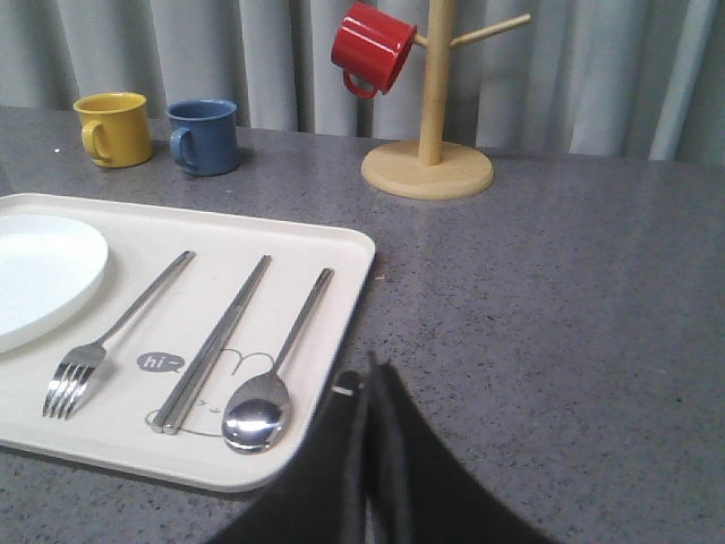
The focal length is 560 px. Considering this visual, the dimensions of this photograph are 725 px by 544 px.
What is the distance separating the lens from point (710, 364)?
369 mm

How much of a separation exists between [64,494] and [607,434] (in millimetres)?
292

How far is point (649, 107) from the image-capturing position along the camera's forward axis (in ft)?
2.15

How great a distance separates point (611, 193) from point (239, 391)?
45.0cm

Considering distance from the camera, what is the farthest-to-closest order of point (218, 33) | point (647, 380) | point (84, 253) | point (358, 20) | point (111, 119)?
point (218, 33)
point (111, 119)
point (358, 20)
point (84, 253)
point (647, 380)

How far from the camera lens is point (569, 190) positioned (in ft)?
1.95

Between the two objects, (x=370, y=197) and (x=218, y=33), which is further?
(x=218, y=33)

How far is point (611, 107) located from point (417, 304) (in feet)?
1.29

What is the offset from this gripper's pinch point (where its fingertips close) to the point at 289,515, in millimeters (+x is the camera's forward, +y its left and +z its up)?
(-50, 11, 2)

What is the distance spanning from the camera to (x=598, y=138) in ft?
2.19

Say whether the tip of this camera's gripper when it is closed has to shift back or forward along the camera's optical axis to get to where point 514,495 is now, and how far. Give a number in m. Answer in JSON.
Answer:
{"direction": "forward", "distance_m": 0.168}

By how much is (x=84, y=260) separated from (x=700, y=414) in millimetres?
452

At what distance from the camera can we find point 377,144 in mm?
708

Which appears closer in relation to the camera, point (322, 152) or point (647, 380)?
point (647, 380)

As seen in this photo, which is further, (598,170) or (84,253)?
(598,170)

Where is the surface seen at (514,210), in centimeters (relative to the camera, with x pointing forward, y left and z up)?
(55.5, -15.5, 4.8)

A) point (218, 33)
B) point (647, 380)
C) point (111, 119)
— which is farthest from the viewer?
point (218, 33)

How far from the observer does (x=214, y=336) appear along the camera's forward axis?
38.3 centimetres

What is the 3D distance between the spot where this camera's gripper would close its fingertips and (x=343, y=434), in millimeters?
31

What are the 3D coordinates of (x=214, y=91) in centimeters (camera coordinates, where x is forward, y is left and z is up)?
(77.7, 20.0, 23.2)

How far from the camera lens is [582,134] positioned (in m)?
0.67

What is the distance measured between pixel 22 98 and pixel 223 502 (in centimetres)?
79.4

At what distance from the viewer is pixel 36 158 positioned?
654 mm

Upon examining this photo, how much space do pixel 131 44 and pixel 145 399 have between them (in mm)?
619

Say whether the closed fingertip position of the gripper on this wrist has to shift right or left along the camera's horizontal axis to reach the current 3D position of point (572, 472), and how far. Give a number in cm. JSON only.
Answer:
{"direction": "right", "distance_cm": 11.0}

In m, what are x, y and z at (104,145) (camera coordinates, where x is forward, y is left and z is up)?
(0.625, 0.283, 0.126)

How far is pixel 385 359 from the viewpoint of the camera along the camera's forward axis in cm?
37.0
